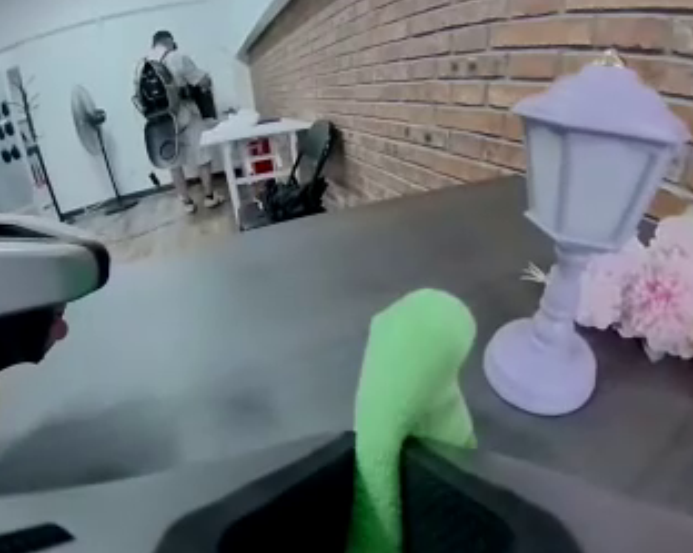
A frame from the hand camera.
What's nearer the camera in this picture, the green cloth at pixel <400, 367> or the spot at pixel <476, 258>?
the green cloth at pixel <400, 367>
At what distance from the camera does the spot at pixel <400, 443> appear (millimeters)?
about 99 mm
Tell me how much more distant the spot at pixel <109, 103> is than the spot at pixel <480, 376>. [millimeters]
about 2932 mm
